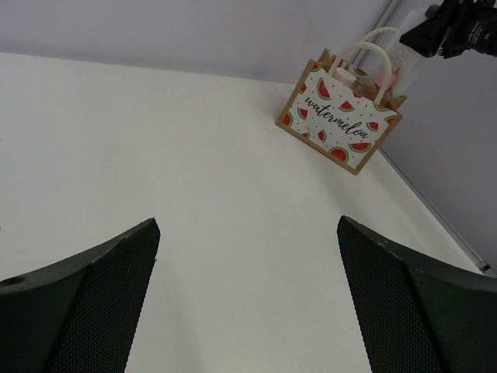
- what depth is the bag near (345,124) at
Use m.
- 0.630 m
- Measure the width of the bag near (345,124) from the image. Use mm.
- 213 mm
